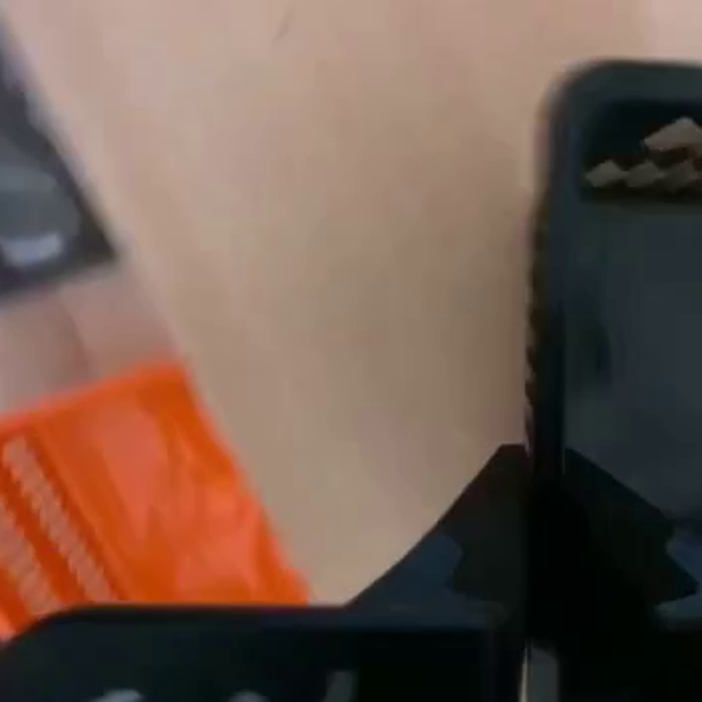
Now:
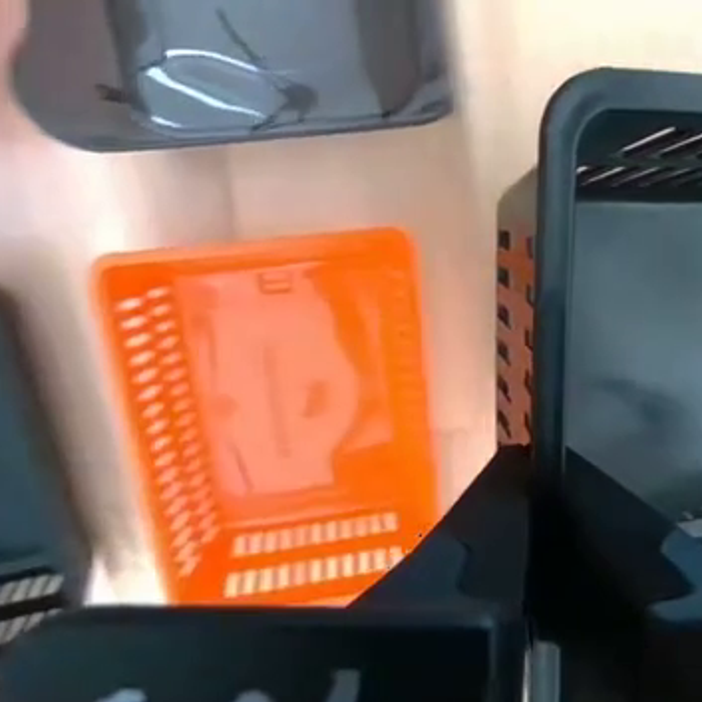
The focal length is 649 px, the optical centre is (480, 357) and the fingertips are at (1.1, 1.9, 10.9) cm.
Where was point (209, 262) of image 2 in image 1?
[50, 409]
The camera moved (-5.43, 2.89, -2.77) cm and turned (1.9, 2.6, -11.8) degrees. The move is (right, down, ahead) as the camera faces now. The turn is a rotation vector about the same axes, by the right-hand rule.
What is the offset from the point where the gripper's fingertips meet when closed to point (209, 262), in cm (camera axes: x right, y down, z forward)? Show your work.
In image 1: (50, 409)
Lens distortion: small
Corrected for the turn = (50, 409) rotated by (-1.9, -2.6, 11.8) degrees = (2, 337)
Shift in x = 2 - 209 = -207 px
Pixels from centre = 2 - 480 = -478 px
Depth = (focal length * move right - pixels from centre * move ahead) / shift = (649 * (-5.43) - (-478) * (-2.77)) / (-207) = (-3524.07 - 1324.06) / (-207) = -4848.13 / (-207) = 23.4 cm
Right of the camera = (x - centre x) * depth / focal length = (209 - 480) * 23.4 / 649 = -9.8 cm
Down from the camera = (y - centre y) * depth / focal length = (262 - 357) * 23.4 / 649 = -3.4 cm
From the fingertips = (right, down, depth) - fingertips = (-9.8, -3.4, 23.4) - (1.1, 1.9, 10.9) = (-10.9, -5.3, 12.5) cm
Between the fingers? no
